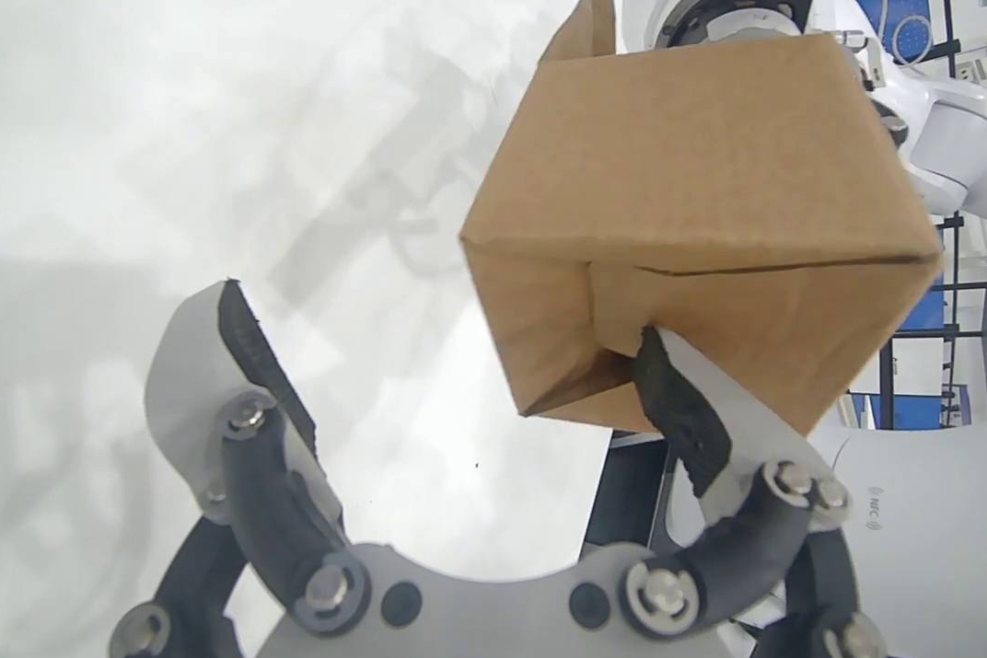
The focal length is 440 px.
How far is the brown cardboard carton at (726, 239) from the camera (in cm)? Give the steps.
Physical size ≈ 8.2 cm
Edge pixels: (466, 257), (932, 226)
Size in pixels = √((932 - 466)² + (257 - 226)²) = 467 px
Depth = focal length · physical size / size in pixels = 440 · 8.2 / 467 = 7.7 cm
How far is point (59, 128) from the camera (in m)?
0.148
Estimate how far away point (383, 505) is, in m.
0.240
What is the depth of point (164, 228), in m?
0.172
